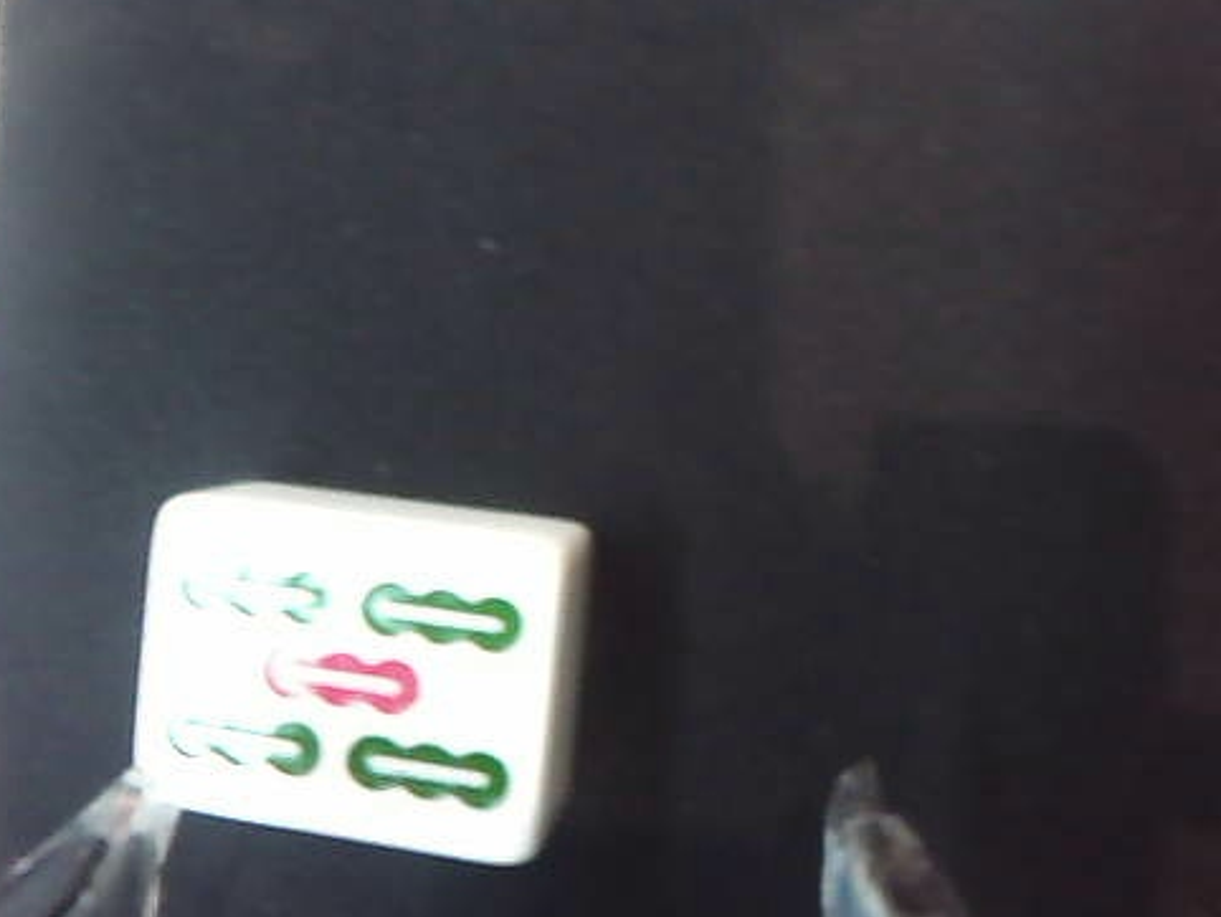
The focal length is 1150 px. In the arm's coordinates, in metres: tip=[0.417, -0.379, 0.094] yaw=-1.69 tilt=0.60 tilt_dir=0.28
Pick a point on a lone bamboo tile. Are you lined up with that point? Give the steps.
Lone bamboo tile: pixel (368, 672)
Where the gripper would land if lowered straight down: (583, 735)
Gap right in the picture ≈ -0.022 m
Gap up in the picture ≈ 0.006 m
Picture right, in the arm's axes = (cos(yaw), sin(yaw)) = (cos(-1.69), sin(-1.69)) = (-0.119, -0.993)
Picture up, in the arm's axes = (-sin(yaw), cos(yaw)) = (0.993, -0.119)
Move = gap right × picture right + gap up × picture up = -0.022 × (-0.119, -0.993) + 0.006 × (0.993, -0.119) = (0.009, 0.021) m
Target = tip + move = (0.417, -0.379) + (0.009, 0.021) = (0.426, -0.358) m
Length of the move = √(0.009² + 0.021²) = 0.023 m
Lined up (within 0.02 m)? 0.023 ≥ 0.02, so no
